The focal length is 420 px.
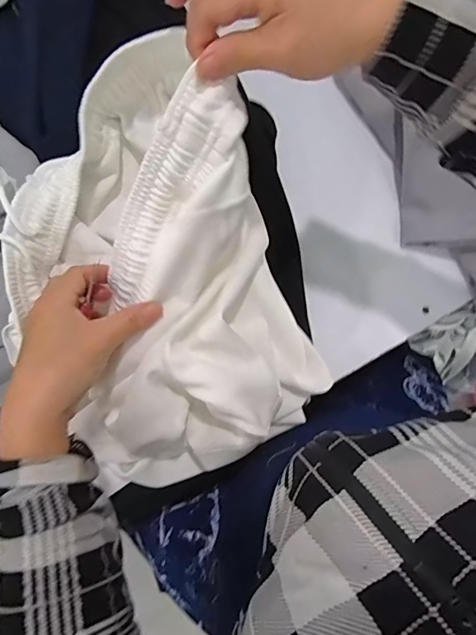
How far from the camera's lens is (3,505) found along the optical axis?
0.245 metres

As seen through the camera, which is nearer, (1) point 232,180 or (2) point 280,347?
(1) point 232,180

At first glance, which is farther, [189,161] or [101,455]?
[101,455]

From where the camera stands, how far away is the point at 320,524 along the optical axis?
0.238 metres

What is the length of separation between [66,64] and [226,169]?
8.20 inches

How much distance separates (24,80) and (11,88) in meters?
0.014

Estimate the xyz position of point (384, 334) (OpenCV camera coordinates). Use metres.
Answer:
(0.165, 0.020, 0.473)

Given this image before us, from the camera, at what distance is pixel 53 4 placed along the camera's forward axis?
0.356 m

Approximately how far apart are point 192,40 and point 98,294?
0.199 m

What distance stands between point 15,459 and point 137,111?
0.293m

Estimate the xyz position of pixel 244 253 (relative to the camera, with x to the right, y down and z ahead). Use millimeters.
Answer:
(5, -56, 363)

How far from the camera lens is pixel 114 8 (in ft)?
1.198

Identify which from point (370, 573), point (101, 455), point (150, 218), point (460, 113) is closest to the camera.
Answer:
point (370, 573)

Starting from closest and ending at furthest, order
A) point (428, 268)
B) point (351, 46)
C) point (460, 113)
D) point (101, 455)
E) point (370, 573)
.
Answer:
point (370, 573) < point (351, 46) < point (460, 113) < point (101, 455) < point (428, 268)

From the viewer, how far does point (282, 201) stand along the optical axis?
444 mm

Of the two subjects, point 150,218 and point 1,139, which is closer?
point 150,218

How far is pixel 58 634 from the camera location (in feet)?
0.795

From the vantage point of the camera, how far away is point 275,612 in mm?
220

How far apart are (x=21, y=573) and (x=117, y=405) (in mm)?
135

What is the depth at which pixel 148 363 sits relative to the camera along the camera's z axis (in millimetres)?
327

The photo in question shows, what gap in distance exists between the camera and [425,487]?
0.231m

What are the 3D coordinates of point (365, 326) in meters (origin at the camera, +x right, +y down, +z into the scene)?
(0.144, 0.010, 0.475)

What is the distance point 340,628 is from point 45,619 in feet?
0.573
